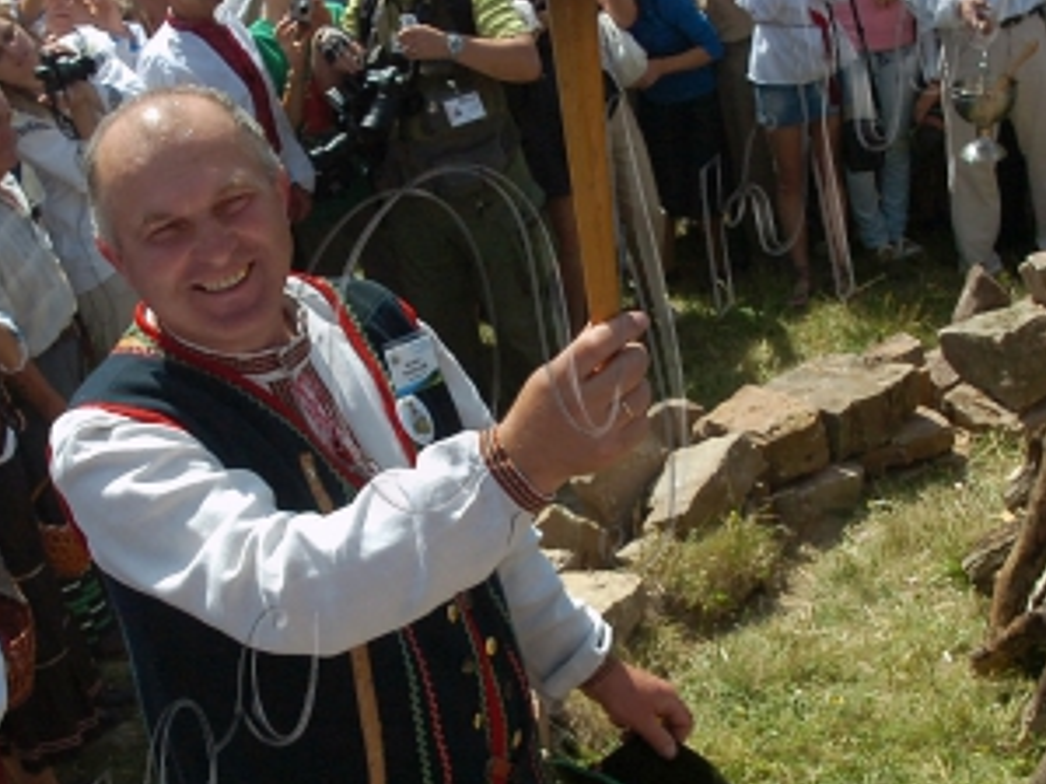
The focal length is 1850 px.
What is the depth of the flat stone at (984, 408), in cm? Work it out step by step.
Endpoints: (945, 389), (1018, 432)
Physical size ≈ 32.7 cm
Size in pixels = √((1018 − 945)² + (432 − 389)²) = 85 px
Distance from the camera = focal length × physical size ÷ size in pixels = 1850 × 32.7 ÷ 85 = 711.7 cm
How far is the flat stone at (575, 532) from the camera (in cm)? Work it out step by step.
Endpoints: (540, 535), (612, 535)
Physical size ≈ 24.9 cm
Size in pixels = 612 − 540 = 72 px
Distance from the camera = focal length × physical size ÷ size in pixels = 1850 × 24.9 ÷ 72 = 639.8 cm
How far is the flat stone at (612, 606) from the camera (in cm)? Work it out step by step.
Endpoints: (563, 573), (627, 643)
Physical size ≈ 29.8 cm
Size in pixels = √((627 − 563)² + (643 − 573)²) = 95 px
Distance from the camera = focal length × physical size ÷ size in pixels = 1850 × 29.8 ÷ 95 = 580.3 cm
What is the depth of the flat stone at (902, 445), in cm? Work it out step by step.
Endpoints: (858, 459), (956, 432)
Physical size ≈ 38.5 cm
Size in pixels = √((956 − 858)² + (459 − 432)²) = 102 px
Distance from the camera = focal length × physical size ÷ size in pixels = 1850 × 38.5 ÷ 102 = 698.3 cm
